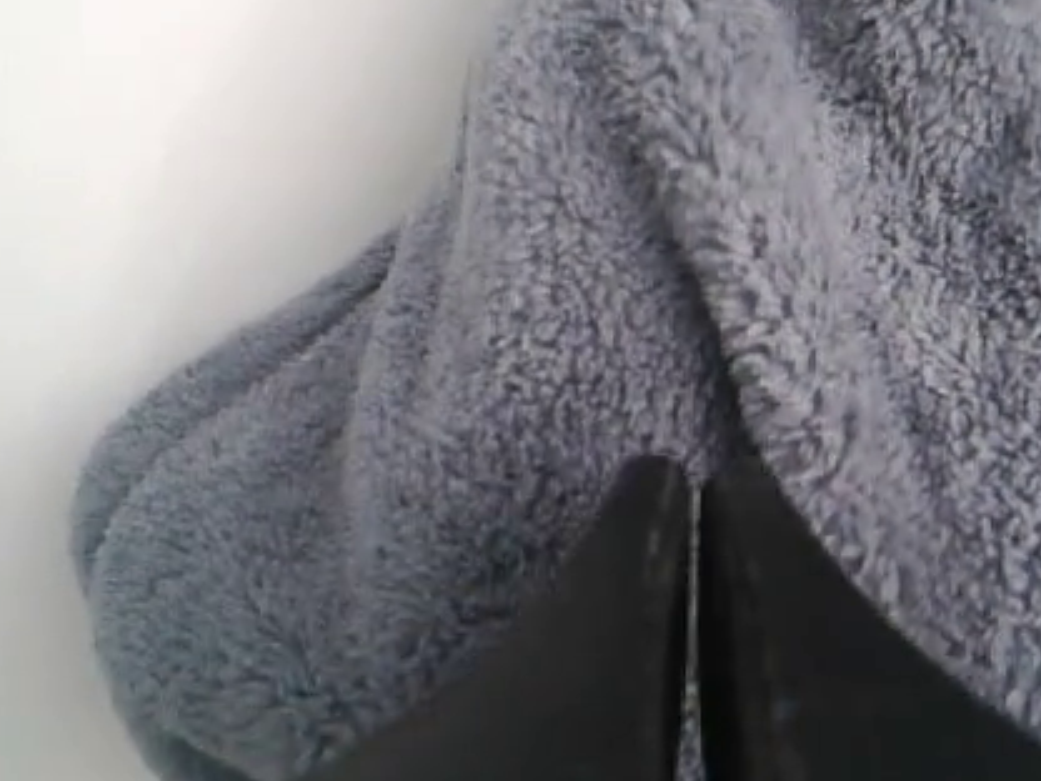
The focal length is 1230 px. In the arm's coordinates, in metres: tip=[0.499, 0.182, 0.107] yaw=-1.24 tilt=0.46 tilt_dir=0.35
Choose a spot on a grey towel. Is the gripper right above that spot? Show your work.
Grey towel: pixel (957, 76)
Spot straight below the gripper: (677, 504)
Error right in the image ≈ 0.032 m
Error up in the image ≈ 0.061 m
Image right, in the arm's axes = (cos(yaw), sin(yaw)) = (cos(-1.24), sin(-1.24)) = (0.325, -0.946)
Image up, in the arm's axes = (-sin(yaw), cos(yaw)) = (0.946, 0.325)
Move = error right * image right + error up * image up = 0.032 * (0.325, -0.946) + 0.061 * (0.946, 0.325) = (0.068, -0.010) m
New position = tip + move = (0.499, 0.182) + (0.068, -0.010) = (0.567, 0.172) m
Length of the move = sqrt(0.068^2 + (-0.010)^2) = 0.069 m
Lined up (within 0.02 m)? 0.069 >= 0.02, so no
